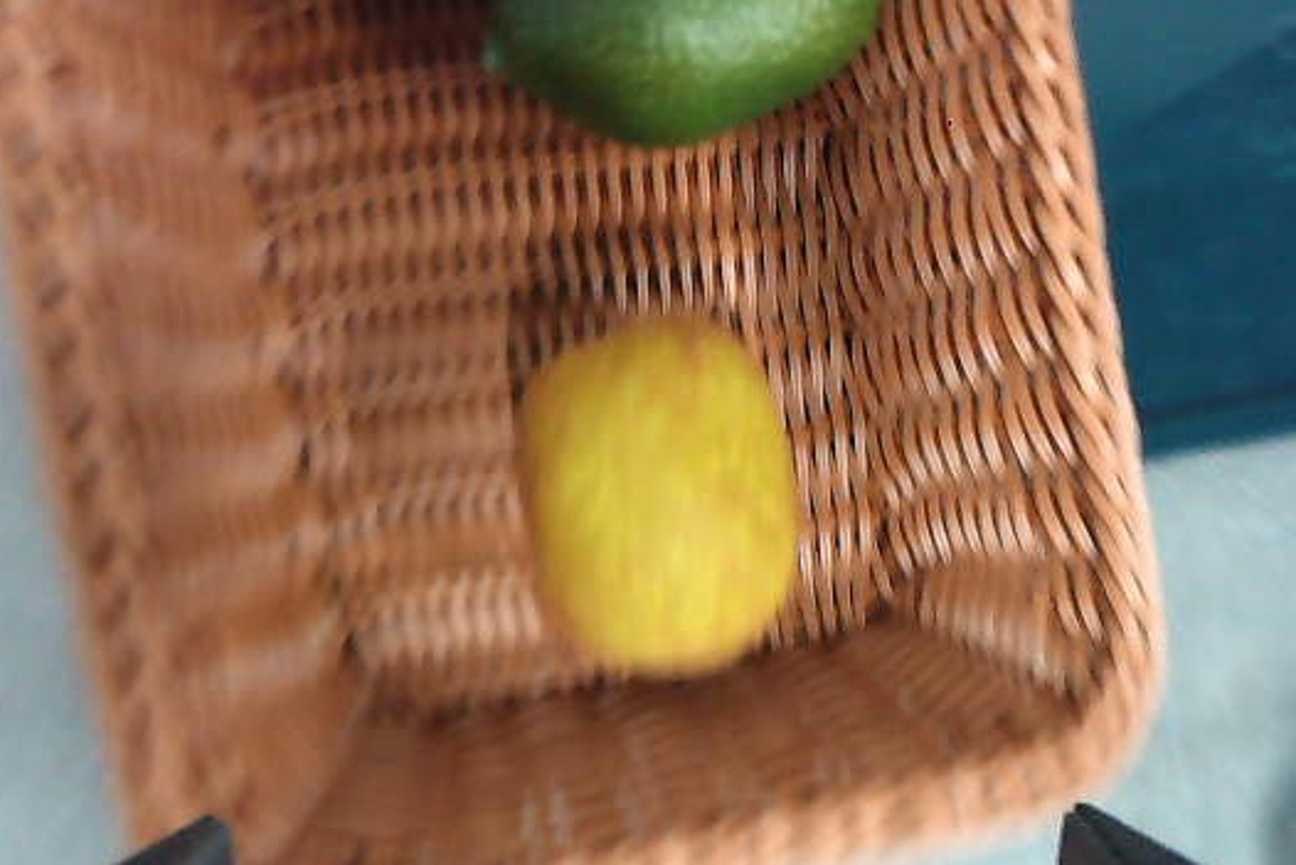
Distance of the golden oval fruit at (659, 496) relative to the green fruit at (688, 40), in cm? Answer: 8.8 cm
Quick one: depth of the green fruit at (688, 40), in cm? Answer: 21.5 cm
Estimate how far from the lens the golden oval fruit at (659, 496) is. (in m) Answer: 0.213 m
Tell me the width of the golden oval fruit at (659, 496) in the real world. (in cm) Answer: 5.3 cm
